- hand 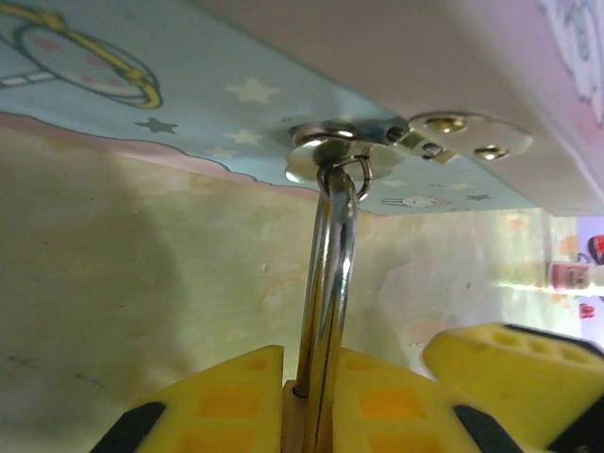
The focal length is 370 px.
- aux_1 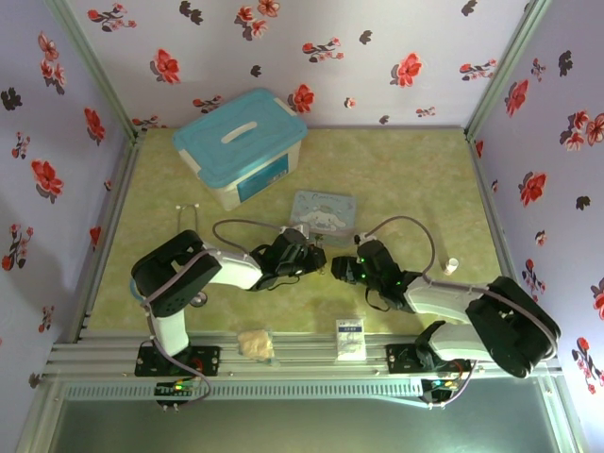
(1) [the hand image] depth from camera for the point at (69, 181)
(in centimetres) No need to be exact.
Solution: 7 cm
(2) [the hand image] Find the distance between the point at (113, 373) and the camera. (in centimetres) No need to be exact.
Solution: 8 cm
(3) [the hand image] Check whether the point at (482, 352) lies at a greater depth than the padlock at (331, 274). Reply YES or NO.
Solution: YES
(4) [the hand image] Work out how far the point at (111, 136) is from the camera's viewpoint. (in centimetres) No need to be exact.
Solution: 7 cm
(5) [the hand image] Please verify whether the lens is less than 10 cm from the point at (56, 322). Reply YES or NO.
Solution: YES
